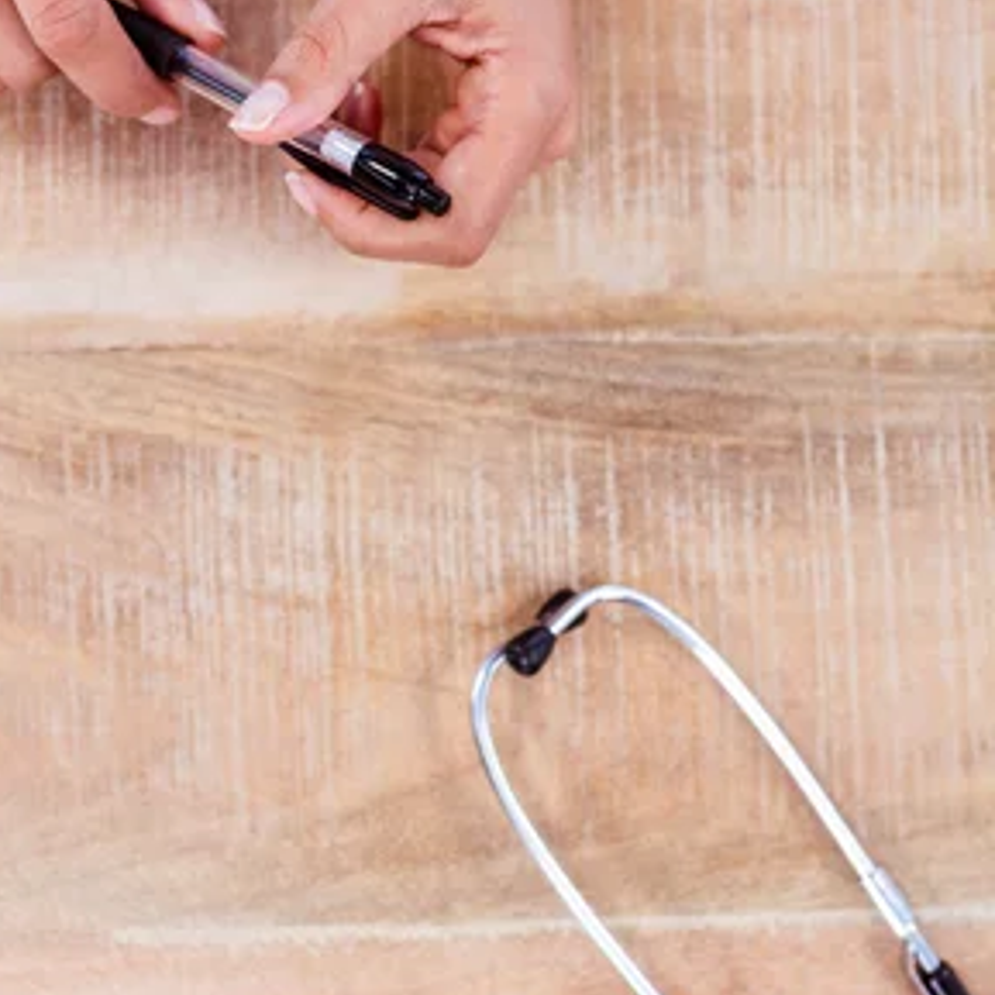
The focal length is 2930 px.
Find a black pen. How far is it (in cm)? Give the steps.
Position in the image: (308, 146)
Edge pixels: (108, 1), (442, 215)
Apparent span = sqrt((442 - 108)^2 + (215 - 1)^2) = 397 px
Real span: about 11.4 cm
Depth = focal length * real span / apparent span = 2930 * 11.4 / 397 = 84.1 cm
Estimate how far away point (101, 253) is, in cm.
91.1
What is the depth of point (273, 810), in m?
0.902
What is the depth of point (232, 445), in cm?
90.8
